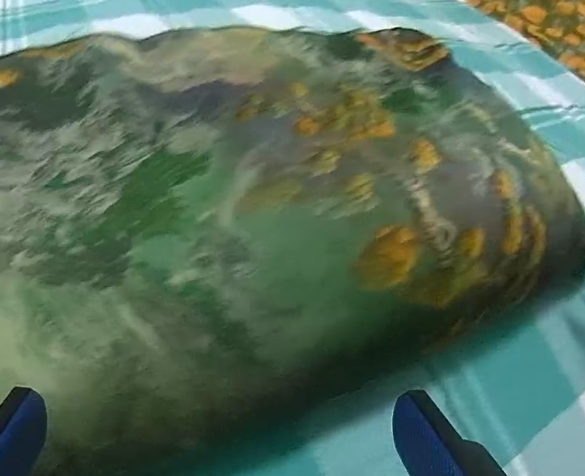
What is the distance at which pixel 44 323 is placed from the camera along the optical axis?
5.36 inches

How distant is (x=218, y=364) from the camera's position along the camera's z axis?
0.146 meters

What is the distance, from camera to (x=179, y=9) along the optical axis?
493 mm

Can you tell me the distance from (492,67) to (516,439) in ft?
1.733

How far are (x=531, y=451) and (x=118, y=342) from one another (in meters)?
0.226

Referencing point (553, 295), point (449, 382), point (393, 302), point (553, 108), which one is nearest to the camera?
point (393, 302)

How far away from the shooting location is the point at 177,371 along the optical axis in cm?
14.0

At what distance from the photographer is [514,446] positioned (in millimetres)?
211

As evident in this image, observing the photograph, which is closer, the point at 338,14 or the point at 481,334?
the point at 481,334

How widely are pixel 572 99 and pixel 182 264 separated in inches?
26.49

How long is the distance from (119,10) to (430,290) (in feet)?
1.575

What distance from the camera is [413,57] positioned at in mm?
342

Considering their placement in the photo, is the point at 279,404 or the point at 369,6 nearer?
the point at 279,404

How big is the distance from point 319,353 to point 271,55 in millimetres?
220

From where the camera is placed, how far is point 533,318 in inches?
10.92

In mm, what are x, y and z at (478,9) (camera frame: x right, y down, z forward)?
(399, -469, 793)

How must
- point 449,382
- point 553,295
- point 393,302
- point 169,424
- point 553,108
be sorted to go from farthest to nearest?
point 553,108 > point 553,295 > point 449,382 > point 393,302 > point 169,424

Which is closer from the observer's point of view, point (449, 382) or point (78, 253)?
point (78, 253)

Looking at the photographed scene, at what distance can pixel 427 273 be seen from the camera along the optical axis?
19.0 cm

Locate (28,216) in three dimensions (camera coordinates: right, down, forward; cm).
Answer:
(-11.0, -1.1, 16.7)

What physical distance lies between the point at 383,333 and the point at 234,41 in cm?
23.3

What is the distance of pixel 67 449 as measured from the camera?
120 millimetres

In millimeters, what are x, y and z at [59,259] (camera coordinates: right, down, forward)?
(-88, 7, 155)
